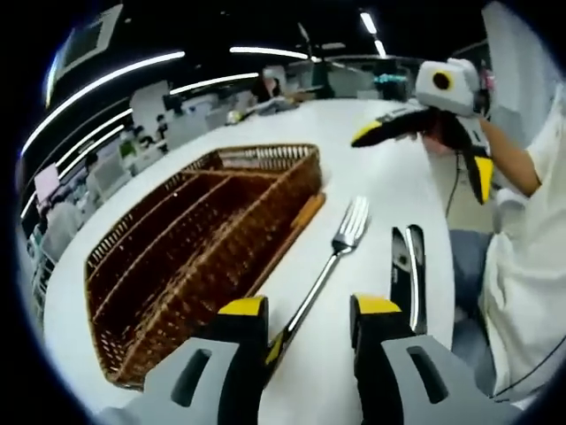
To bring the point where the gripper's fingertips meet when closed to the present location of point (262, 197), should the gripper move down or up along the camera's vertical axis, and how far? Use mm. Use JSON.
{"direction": "up", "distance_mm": 68}

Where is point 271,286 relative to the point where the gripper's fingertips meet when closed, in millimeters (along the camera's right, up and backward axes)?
(-22, -8, -27)

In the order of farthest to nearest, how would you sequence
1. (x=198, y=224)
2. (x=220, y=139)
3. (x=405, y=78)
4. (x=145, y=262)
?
(x=405, y=78) > (x=220, y=139) > (x=198, y=224) > (x=145, y=262)

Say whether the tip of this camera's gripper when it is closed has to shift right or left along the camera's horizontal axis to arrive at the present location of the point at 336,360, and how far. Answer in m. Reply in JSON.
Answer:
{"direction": "right", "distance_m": 0.027}

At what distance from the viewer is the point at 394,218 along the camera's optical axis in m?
0.19

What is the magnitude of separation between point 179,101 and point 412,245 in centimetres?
392.9

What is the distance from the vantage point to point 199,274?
4.35 inches

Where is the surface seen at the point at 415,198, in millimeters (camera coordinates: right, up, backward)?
(150, 24, -210)

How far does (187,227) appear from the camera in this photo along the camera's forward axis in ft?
0.59

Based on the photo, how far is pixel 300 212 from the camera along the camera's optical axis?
211mm

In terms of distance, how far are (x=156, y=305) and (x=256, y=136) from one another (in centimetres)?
57.1

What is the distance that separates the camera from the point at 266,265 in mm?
166

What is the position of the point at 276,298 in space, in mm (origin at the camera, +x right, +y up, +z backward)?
(-19, -66, -142)

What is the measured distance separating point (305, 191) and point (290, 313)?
0.461ft

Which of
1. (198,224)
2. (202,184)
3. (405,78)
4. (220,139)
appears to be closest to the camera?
(198,224)

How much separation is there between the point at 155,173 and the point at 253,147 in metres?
0.55

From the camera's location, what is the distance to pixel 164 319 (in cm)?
8.3

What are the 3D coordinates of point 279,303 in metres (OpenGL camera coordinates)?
(-0.016, -0.068, -0.138)

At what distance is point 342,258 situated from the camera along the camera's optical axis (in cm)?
16.4

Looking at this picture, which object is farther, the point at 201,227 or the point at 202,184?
the point at 202,184

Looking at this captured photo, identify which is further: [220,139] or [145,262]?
[220,139]

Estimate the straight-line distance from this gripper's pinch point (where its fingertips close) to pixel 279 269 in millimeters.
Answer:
43

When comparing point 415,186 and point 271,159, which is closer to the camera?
point 415,186

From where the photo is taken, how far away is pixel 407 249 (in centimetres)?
15.5

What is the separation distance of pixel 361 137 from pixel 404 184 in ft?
0.33

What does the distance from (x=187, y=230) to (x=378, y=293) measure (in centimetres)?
20.1

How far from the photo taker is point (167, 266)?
0.16 m
